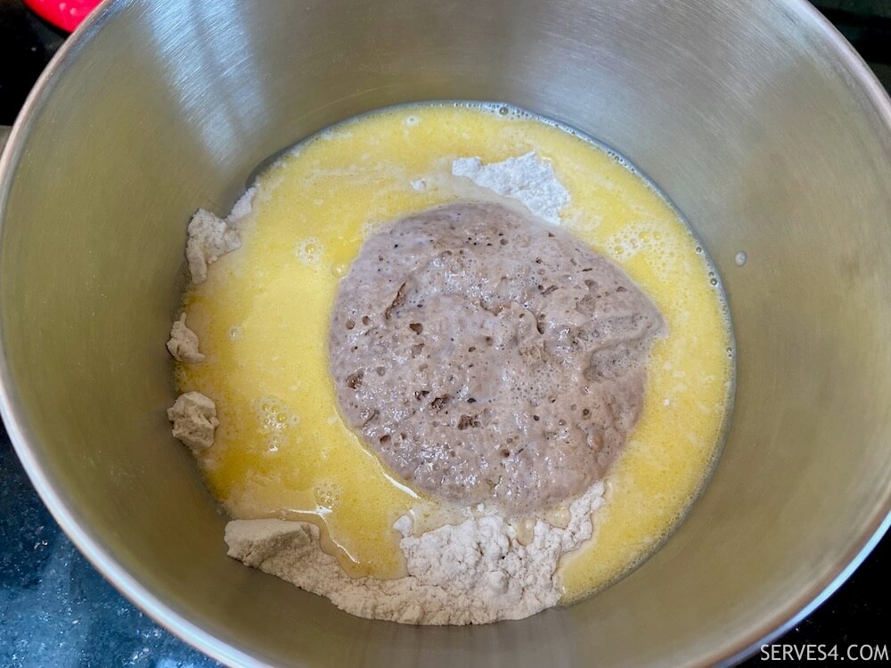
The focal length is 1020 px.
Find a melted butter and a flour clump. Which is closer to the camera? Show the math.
Melted butter: pixel (298, 305), depth ≈ 32.9 cm
Flour clump: pixel (434, 567), depth ≈ 29.0 cm
Depths: 29.0 < 32.9
Closer: flour clump
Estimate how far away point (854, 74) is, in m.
0.27
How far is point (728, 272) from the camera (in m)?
0.34
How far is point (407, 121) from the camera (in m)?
0.36
